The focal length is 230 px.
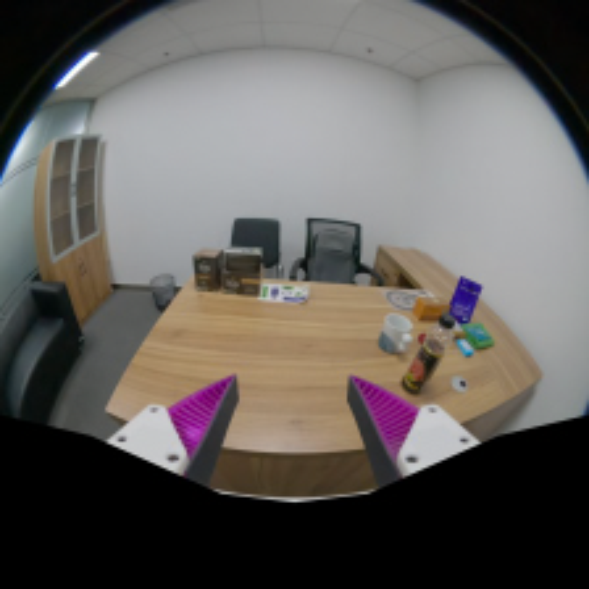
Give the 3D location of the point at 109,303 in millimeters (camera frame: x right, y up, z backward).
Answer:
(-2108, -118, -1935)

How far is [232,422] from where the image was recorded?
1.361 feet

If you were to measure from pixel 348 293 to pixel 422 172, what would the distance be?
1583mm

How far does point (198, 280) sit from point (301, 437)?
693 mm

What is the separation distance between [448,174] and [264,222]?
5.041 feet

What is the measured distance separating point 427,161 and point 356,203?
0.81m

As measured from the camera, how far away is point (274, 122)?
1495 millimetres

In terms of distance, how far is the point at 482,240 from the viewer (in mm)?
1054

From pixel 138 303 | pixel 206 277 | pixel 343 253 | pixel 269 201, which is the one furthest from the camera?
pixel 138 303

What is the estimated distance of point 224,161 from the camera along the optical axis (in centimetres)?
163.2

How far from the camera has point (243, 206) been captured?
1.83m

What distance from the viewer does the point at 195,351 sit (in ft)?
1.93

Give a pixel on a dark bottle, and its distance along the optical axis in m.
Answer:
[422, 364], 0.470 m

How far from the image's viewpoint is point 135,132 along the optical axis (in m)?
1.33

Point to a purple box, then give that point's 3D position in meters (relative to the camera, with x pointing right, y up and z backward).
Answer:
(466,298), at (0.728, -0.022, -0.778)

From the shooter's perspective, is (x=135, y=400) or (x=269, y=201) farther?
(x=269, y=201)

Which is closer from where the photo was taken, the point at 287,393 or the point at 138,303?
the point at 287,393

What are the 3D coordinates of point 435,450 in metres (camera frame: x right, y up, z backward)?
(0.051, -0.058, -0.056)

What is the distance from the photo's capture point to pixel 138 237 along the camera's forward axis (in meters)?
1.86
